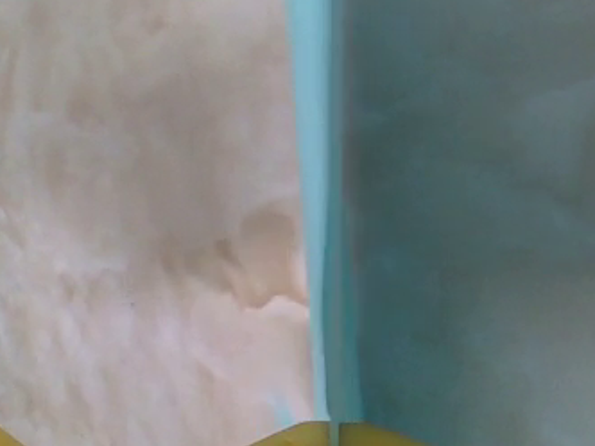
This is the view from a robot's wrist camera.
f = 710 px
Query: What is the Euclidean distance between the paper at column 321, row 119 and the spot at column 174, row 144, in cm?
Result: I get 6.9 cm.
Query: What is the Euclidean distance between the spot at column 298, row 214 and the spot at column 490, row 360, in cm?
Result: I get 6.0 cm.
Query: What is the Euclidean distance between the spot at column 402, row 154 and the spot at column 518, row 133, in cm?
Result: I get 2.8 cm.
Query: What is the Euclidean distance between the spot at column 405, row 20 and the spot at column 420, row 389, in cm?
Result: I get 7.8 cm.
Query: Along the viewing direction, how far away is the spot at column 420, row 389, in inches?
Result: Somewhere near 6.0 in.
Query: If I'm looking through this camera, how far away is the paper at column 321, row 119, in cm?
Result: 15.9 cm, roughly.
